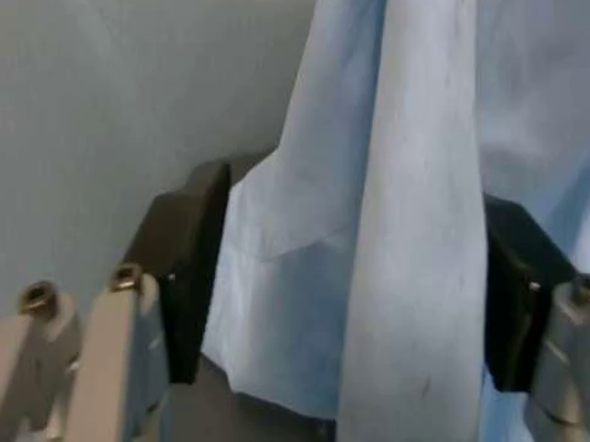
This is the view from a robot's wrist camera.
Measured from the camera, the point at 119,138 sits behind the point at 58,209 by 10 cm.
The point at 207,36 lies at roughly 53 cm from the camera.
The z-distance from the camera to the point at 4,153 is 39 cm.
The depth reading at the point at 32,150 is 42 cm.
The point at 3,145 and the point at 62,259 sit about 11 cm from each other.
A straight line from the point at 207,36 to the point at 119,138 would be 16 cm long.
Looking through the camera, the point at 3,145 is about 39 cm away.
